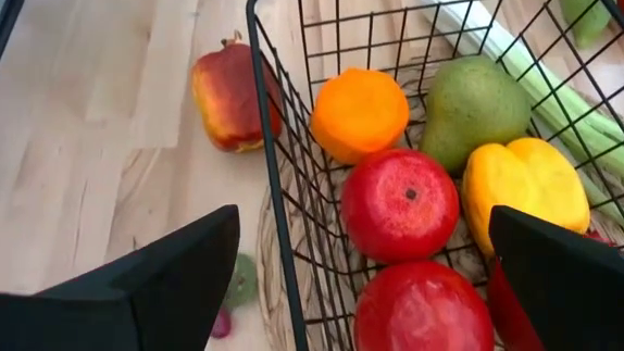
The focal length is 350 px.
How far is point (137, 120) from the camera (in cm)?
33.0
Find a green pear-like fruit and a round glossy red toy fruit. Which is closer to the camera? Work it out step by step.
Green pear-like fruit: at (477, 105), depth ~ 25.0 cm
Round glossy red toy fruit: at (400, 208), depth ~ 21.1 cm
Depths: 21.1 < 25.0
Closer to the camera: round glossy red toy fruit
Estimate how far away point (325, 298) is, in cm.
25.9
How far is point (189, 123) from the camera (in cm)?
32.9
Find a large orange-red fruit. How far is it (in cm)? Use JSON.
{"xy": [224, 89], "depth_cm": 26.7}
